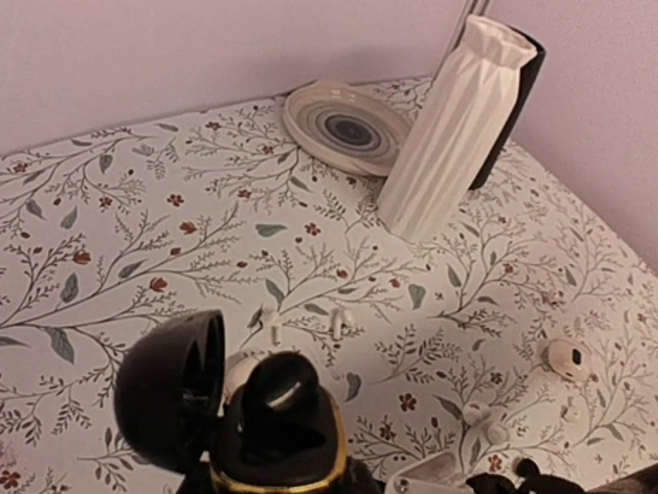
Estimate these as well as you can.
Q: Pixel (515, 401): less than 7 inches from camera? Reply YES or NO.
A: NO
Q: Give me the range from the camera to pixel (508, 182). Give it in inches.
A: ~27.2 inches
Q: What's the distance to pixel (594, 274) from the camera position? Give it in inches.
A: ~23.9 inches
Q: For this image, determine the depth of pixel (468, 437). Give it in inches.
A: ~15.1 inches
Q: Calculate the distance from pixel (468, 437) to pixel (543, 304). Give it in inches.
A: ~8.6 inches
